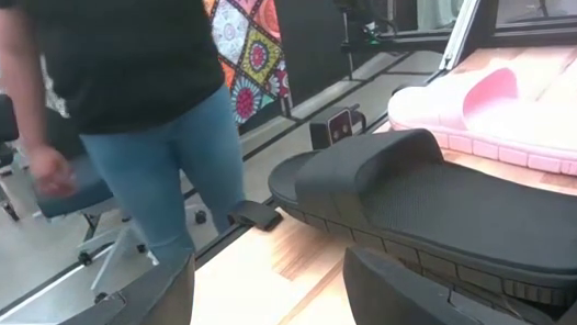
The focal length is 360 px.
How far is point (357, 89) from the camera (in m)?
3.171
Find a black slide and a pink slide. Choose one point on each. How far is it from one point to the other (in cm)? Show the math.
Black slide: at (488, 233), depth ≈ 20.7 cm
Pink slide: at (488, 124), depth ≈ 36.7 cm
Offset in the image plane ≈ 15.0 cm
Depth offset = 36.7 − 20.7 = 16.0 cm
Total distance = √(offset in the image plane² + depth offset²) = √(15.0² + 16.0²) = 21.9 cm
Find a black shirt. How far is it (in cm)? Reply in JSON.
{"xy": [129, 48], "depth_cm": 65.0}
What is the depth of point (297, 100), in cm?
295.5
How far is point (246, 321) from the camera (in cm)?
26.7
